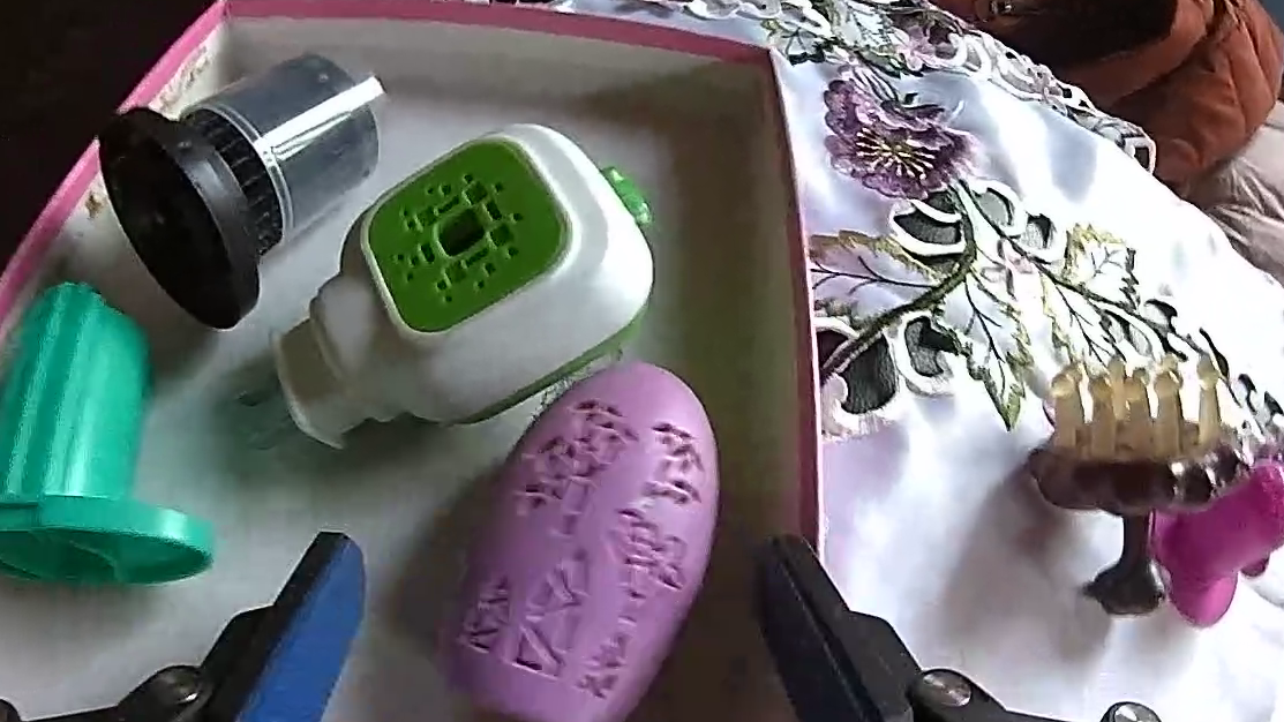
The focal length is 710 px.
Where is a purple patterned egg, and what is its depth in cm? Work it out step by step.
Position in the image: (593, 554)
Edges: (489, 512), (701, 583)
Span in the image = √((701 − 489)² + (583 − 512)²) = 224 px
True span ≈ 4.0 cm
Depth = focal length × true span / span in the image = 710 × 4.0 / 224 = 12.7 cm
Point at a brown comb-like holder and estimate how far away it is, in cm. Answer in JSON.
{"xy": [1141, 438], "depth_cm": 12.2}
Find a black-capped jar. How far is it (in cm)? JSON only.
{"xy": [241, 196], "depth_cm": 13.5}
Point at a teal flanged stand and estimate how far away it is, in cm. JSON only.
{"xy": [68, 450], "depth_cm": 11.4}
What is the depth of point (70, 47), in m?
0.245
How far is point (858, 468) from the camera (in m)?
0.159
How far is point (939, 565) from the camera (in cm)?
14.8
